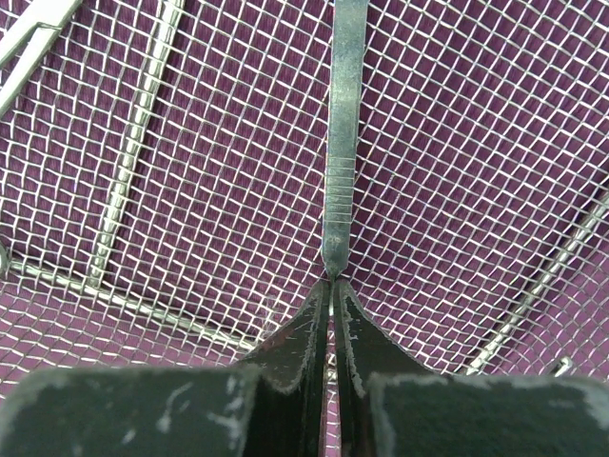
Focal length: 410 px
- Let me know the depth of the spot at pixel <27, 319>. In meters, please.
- Close to 0.16m.
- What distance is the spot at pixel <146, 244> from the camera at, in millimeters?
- Approximately 151mm.
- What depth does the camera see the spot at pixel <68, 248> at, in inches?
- 6in from the camera.
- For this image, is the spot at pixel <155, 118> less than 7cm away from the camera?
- no
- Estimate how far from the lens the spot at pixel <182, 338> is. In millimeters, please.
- Its depth is about 169mm.
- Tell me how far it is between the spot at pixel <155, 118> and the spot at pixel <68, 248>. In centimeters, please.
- Best guess: 6cm.
